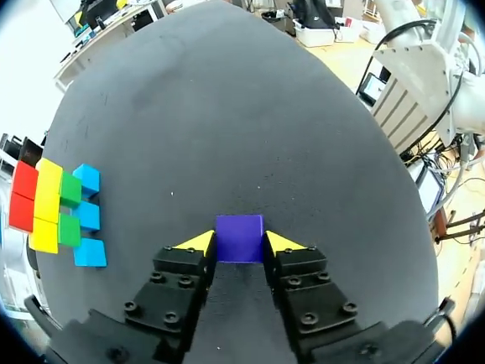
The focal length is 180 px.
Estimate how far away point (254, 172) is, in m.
0.148
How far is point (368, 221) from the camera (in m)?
0.114
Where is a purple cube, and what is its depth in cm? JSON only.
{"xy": [239, 231], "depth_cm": 9.7}
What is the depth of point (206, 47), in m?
0.244
